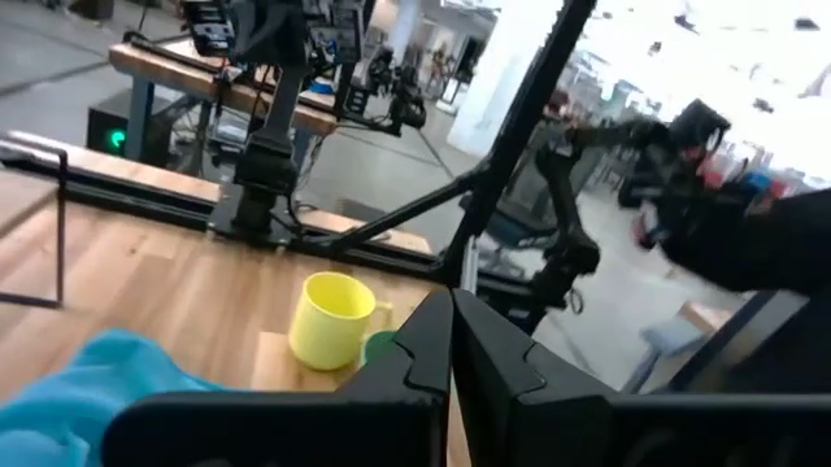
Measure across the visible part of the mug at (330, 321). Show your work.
Real span ≈ 11.9 cm
Opposite edges: (312, 368), (348, 275)
Apparent span = √((348 - 312)² + (368 - 275)²) = 100 px
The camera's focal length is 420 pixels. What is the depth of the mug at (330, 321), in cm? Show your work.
Distance from the camera = focal length × real span / apparent span = 420 × 11.9 / 100 = 50.0 cm
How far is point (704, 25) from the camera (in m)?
4.145
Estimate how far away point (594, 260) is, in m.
0.840
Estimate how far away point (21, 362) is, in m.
0.374
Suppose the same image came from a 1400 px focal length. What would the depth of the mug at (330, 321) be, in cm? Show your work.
Distance from the camera = focal length × real span / apparent span = 1400 × 11.9 / 100 = 166.6 cm
